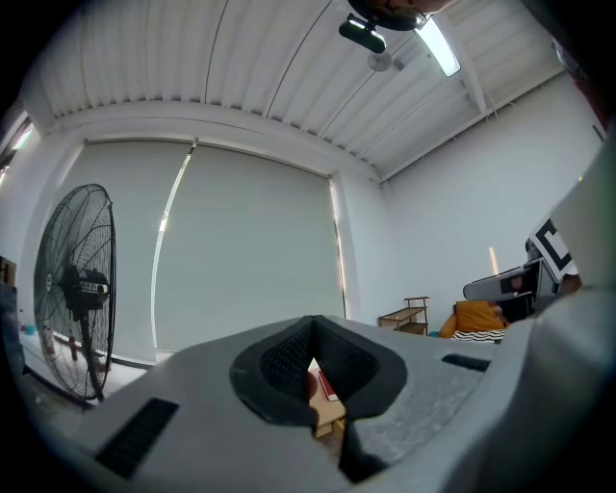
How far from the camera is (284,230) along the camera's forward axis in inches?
54.66

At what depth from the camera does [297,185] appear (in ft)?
5.369

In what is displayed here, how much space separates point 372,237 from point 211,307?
1802 mm

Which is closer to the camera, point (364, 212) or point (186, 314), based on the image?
point (186, 314)

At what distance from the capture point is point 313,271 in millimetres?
1427

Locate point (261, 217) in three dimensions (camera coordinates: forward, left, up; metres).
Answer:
(1.302, 0.450, 0.258)

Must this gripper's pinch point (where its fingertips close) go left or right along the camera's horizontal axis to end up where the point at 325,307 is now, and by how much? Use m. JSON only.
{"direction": "right", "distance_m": 0.154}

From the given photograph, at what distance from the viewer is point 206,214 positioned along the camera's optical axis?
1.054 meters

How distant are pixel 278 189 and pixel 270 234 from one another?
0.533 metres

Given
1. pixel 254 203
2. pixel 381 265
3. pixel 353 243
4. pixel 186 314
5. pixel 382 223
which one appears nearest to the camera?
pixel 186 314

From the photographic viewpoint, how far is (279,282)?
1225mm

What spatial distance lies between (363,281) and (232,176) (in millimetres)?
1701

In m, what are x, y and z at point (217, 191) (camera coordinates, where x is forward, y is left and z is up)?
(1.144, 0.838, 0.487)

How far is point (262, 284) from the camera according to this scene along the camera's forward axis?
3.763 ft

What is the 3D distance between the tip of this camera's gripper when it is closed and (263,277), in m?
1.150

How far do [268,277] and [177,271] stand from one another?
0.713 metres

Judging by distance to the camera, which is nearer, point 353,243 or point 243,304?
point 243,304

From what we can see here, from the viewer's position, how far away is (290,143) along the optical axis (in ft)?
4.893

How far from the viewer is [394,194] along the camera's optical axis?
84.80 inches

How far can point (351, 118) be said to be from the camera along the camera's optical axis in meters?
1.385

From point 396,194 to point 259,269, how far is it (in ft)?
7.636

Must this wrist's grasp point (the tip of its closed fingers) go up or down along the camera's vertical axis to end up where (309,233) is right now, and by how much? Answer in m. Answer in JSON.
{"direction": "up", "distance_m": 0.174}

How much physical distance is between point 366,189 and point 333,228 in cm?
88.8

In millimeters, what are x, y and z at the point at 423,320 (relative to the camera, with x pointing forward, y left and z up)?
(1516, -1508, -1005)

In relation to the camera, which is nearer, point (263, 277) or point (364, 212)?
point (263, 277)

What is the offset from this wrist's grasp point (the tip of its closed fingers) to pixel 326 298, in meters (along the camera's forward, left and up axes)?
(1.309, -0.166, -0.498)

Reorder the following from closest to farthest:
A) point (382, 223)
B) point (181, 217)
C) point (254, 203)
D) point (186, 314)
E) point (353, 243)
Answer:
point (186, 314), point (181, 217), point (254, 203), point (353, 243), point (382, 223)
